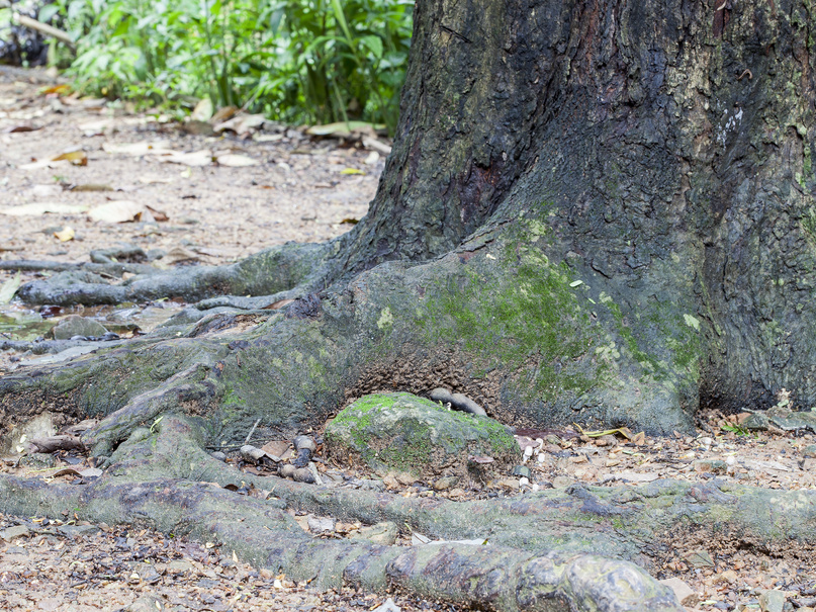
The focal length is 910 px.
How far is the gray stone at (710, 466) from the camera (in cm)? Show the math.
Endpoints: (694, 465), (727, 467)
Actual size ≈ 10.5 cm
Size in pixels = √((727 - 694)² + (467 - 465)²) = 33 px
Depth = focal length × actual size / size in pixels = 910 × 10.5 / 33 = 289.5 cm
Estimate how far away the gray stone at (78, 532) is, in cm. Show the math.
Endpoints: (58, 531), (100, 530)
Actual size ≈ 12.0 cm
Size in pixels = √((100 - 58)² + (531 - 530)²) = 42 px
Depth = focal length × actual size / size in pixels = 910 × 12.0 / 42 = 260.0 cm
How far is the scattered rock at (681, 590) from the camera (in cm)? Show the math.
Endpoints: (668, 578), (694, 606)
Actual size ≈ 9.4 cm
Size in pixels = √((694 - 668)² + (606 - 578)²) = 38 px
Depth = focal length × actual size / size in pixels = 910 × 9.4 / 38 = 225.1 cm
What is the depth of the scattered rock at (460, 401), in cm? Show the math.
Endpoints: (429, 393), (486, 412)
Actual size ≈ 20.9 cm
Size in pixels = √((486 - 429)² + (412 - 393)²) = 60 px
Depth = focal length × actual size / size in pixels = 910 × 20.9 / 60 = 317.0 cm
